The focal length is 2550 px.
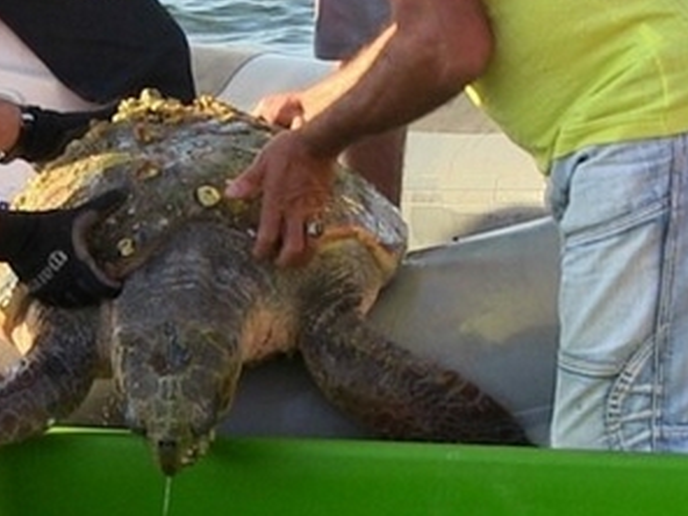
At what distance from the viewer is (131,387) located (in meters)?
4.32

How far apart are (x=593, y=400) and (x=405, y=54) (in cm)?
66

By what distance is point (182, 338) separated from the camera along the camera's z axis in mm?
4418

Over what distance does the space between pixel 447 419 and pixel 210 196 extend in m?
0.62

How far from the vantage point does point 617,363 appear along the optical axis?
407 cm

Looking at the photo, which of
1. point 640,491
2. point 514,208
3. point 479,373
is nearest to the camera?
point 640,491

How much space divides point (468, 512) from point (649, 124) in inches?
26.1

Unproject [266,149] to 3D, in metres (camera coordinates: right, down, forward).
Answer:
(-0.13, -0.18, 4.23)

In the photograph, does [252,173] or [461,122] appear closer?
[252,173]

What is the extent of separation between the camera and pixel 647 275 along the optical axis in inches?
158

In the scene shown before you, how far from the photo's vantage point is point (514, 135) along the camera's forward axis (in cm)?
415

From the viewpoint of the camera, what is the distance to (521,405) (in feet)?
15.2

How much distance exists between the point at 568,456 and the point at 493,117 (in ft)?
2.09

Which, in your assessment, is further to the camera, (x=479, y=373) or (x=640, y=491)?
(x=479, y=373)

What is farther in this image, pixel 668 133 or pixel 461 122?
pixel 461 122

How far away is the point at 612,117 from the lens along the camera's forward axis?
13.1ft

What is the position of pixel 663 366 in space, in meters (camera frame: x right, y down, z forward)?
(0.51, 0.17, 4.06)

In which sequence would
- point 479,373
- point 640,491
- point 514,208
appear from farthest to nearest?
point 514,208 > point 479,373 > point 640,491

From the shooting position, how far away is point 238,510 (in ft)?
13.5

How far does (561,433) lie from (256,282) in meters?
0.75

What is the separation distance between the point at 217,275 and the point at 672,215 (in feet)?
3.18

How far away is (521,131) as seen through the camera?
13.5 feet

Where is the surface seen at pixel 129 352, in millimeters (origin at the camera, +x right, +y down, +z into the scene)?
(-375, 164, 4440)
